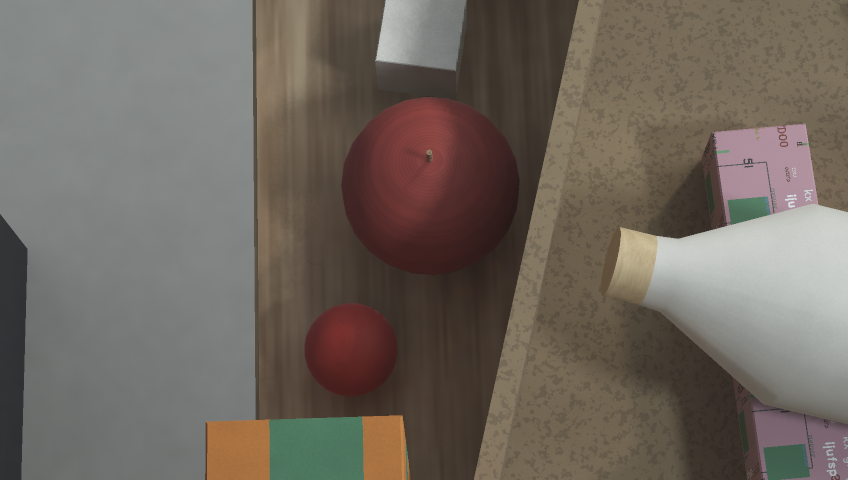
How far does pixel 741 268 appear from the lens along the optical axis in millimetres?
770

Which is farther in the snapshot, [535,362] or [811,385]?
[535,362]

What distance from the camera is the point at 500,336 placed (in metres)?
0.883

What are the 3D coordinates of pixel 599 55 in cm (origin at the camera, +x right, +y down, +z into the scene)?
(8.6, -9.0, 91.9)

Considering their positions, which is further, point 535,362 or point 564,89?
point 535,362

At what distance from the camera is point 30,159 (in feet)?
6.176

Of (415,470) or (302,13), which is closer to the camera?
(415,470)

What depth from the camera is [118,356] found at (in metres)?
1.824

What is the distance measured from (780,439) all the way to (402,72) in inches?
9.67

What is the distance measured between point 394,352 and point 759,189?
0.183 metres

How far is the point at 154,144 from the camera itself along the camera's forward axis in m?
1.885

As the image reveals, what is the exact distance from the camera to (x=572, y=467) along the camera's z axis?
862mm

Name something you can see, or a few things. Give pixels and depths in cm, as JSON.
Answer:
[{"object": "ball", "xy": [350, 349], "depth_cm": 83.9}]

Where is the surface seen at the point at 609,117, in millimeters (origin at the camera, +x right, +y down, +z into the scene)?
(90, -59, 910)

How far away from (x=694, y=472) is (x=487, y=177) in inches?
6.59

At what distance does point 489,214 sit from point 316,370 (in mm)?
106

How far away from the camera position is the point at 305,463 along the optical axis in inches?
26.48

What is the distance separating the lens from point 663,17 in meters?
0.925
